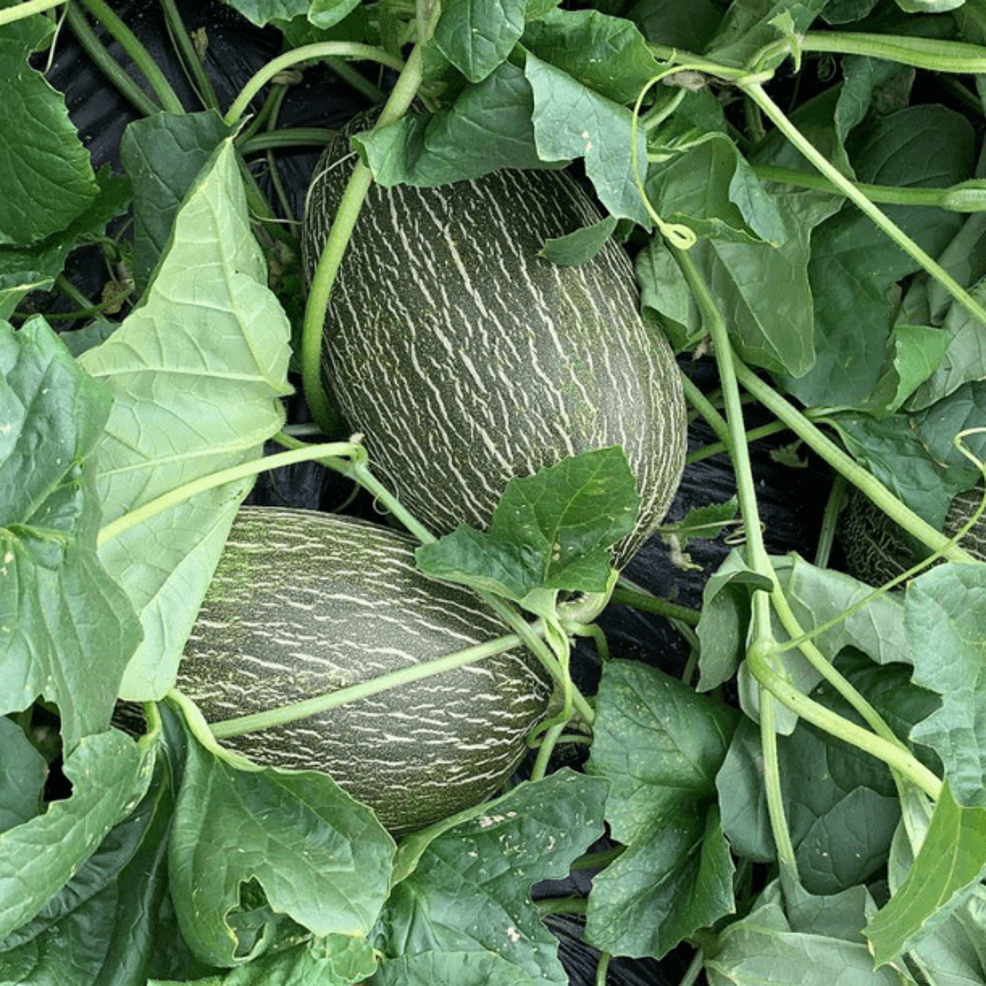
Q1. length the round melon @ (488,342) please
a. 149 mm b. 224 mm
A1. b. 224 mm

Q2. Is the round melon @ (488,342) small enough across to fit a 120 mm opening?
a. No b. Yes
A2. a. No

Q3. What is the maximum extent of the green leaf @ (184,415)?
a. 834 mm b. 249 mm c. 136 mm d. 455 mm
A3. b. 249 mm

